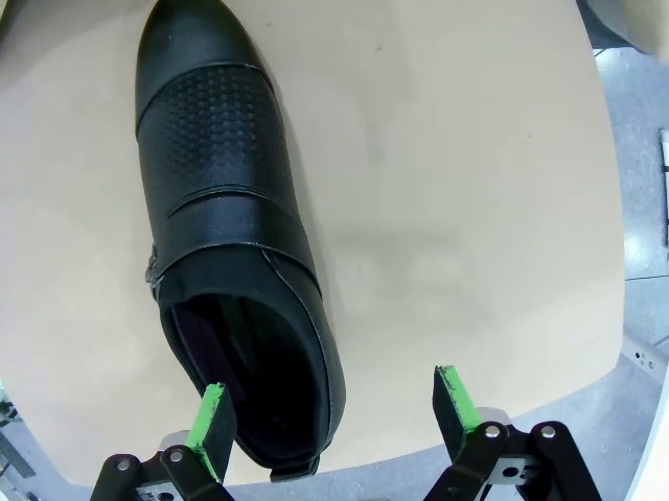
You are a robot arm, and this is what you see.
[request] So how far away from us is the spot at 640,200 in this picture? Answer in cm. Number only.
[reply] 109
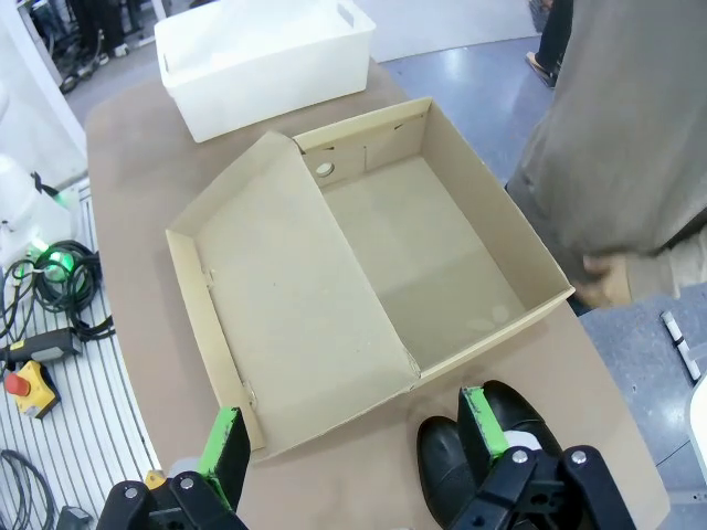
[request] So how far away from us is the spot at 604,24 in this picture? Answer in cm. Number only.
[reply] 37
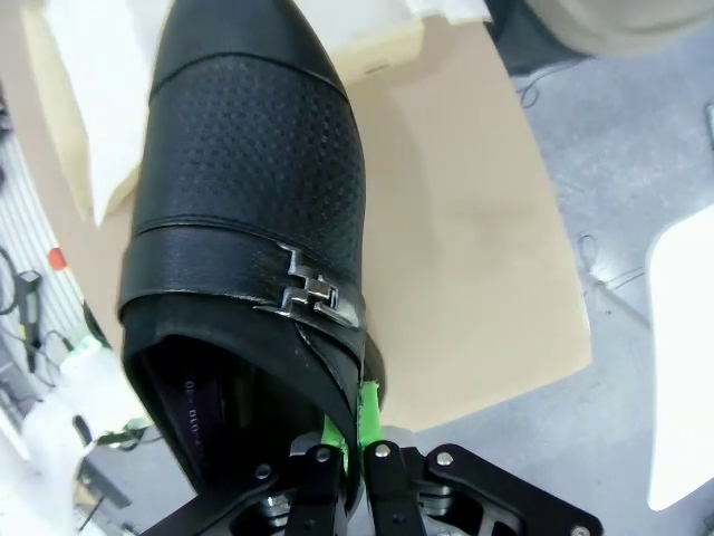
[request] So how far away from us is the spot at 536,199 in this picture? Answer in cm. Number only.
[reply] 39
